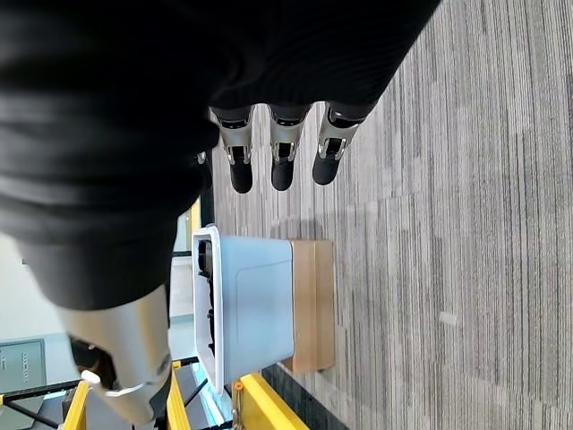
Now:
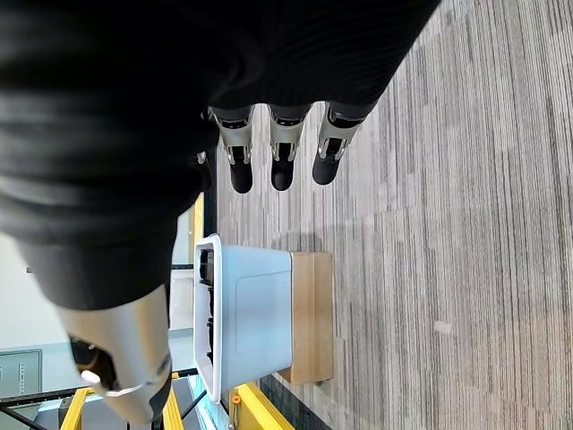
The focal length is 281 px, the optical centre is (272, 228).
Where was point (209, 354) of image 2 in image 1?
[210, 345]
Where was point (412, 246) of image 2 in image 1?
[417, 234]
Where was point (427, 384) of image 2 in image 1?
[431, 374]
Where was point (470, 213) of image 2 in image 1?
[480, 200]
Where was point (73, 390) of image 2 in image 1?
[76, 382]
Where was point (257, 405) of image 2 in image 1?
[259, 392]
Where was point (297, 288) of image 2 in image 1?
[298, 278]
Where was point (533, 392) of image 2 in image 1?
[541, 385]
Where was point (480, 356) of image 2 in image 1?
[487, 348]
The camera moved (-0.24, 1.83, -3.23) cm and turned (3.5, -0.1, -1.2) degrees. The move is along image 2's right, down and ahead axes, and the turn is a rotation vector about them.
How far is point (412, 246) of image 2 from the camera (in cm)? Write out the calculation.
In image 1: (417, 234)
Lens distortion: small
Without the rotation = (417, 234) rotated by (-3.5, 0.1, 1.2) degrees = (418, 254)
Disparity in y = 254 - 246 = 8 px, too small to triangulate
Depth by eye ≈ 68.6 cm
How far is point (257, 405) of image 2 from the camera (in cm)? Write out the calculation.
In image 1: (259, 392)
Lens distortion: small
Without the rotation = (259, 392) rotated by (-3.5, 0.1, 1.2) degrees = (255, 416)
Disparity in y = 416 - 405 = 11 px
Pixels from centre = 416 - 228 = 188 px
Depth = (focal length × move down - pixels from centre × move ahead) / disparity = (281 × 1.83 - 188 × (-3.23)) / 11 = (514.23 - (-607.24)) / 11 = 1121.47 / 11 = 102.0 cm
